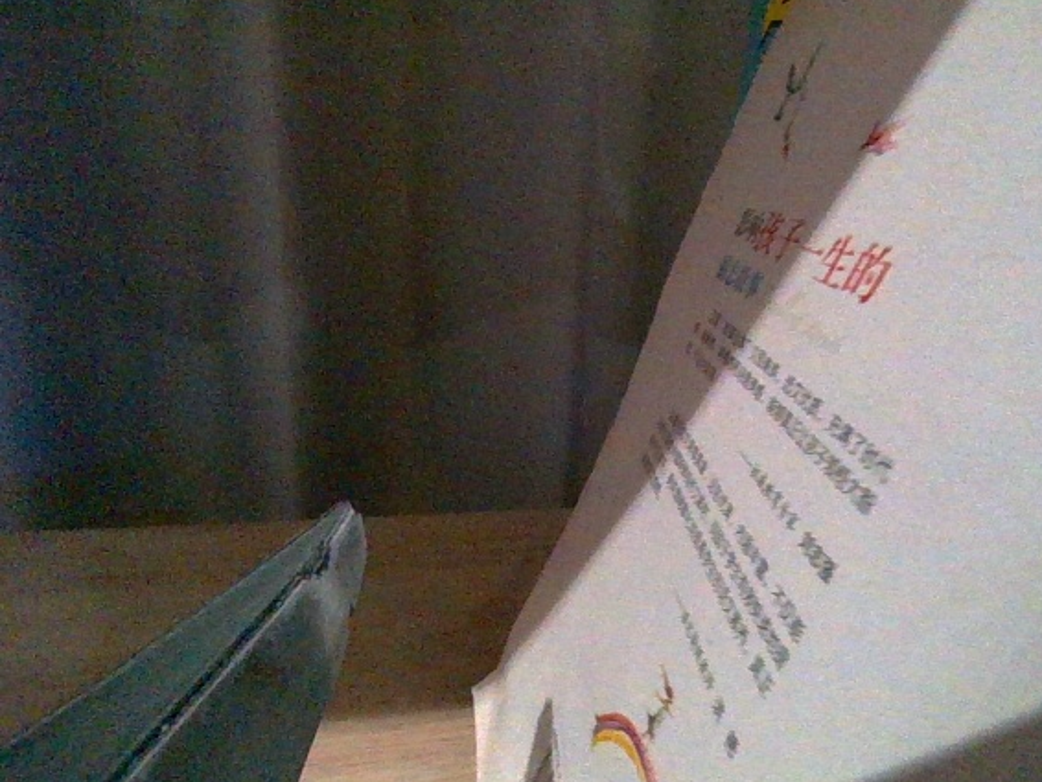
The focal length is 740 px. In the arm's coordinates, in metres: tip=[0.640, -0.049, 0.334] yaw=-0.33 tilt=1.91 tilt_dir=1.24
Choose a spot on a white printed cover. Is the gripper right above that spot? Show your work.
White printed cover: pixel (884, 392)
Where the gripper would land: (642, 729)
Offset right in the picture: about 0.024 m
Offset up in the picture: about -0.015 m (measured in the arm's xy plane; from this camera angle, the point appears above the landing spot)
Picture right, in the arm's axes = (cos(yaw), sin(yaw)) = (cos(-0.33), sin(-0.33)) = (0.946, -0.324)
Picture up, in the arm's axes = (-sin(yaw), cos(yaw)) = (0.324, 0.946)
Move = offset right * picture right + offset up * picture up = 0.024 * (0.946, -0.324) + (-0.015) * (0.324, 0.946) = (0.018, -0.022) m
Target = tip + move = (0.640, -0.049) + (0.018, -0.022) = (0.658, -0.071) m
Distance to move = sqrt(0.018^2 + (-0.022)^2) = 0.028 m
Lined up (within 0.02 m)? 0.028 >= 0.02, so no
